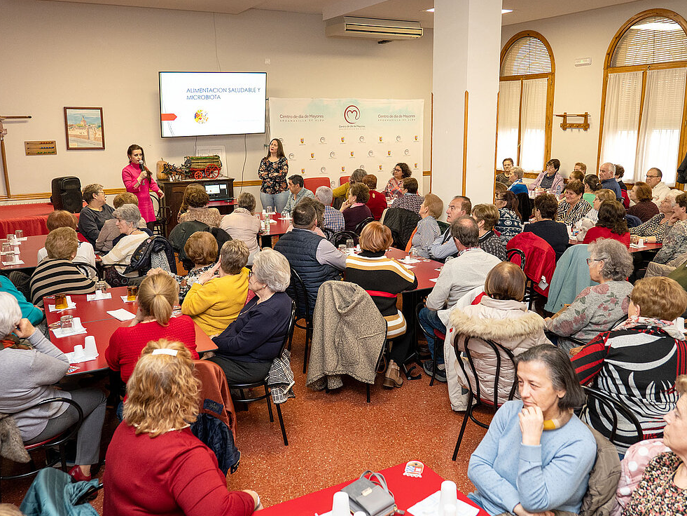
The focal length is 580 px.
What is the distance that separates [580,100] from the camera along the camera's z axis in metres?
10.6

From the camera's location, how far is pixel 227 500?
5.90ft

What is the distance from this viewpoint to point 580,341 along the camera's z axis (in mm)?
3476

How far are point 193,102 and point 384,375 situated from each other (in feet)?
22.4

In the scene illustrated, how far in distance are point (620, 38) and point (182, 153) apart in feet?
25.3

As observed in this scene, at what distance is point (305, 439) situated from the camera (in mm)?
3678

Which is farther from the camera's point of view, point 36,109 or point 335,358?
point 36,109

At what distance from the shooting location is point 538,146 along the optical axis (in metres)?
11.6

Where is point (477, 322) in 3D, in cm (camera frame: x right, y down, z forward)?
(70, 33, 302)

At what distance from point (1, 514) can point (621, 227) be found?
193 inches

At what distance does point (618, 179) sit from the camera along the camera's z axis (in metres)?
9.32

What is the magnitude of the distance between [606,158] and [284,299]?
874 centimetres

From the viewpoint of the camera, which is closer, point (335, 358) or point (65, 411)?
point (65, 411)

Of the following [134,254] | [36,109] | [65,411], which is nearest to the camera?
[65,411]

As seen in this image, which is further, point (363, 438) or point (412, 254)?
point (412, 254)

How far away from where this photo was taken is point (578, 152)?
1077 cm

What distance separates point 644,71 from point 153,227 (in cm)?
814

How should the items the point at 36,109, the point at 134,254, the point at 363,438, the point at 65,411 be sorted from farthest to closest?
1. the point at 36,109
2. the point at 134,254
3. the point at 363,438
4. the point at 65,411

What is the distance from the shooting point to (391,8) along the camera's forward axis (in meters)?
9.33

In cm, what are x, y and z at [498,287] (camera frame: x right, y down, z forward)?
(87, 17, 324)

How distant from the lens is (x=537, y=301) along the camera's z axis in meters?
5.59

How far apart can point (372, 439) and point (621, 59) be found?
8.95 meters

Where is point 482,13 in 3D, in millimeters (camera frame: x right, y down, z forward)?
(1507, -2638, 6234)
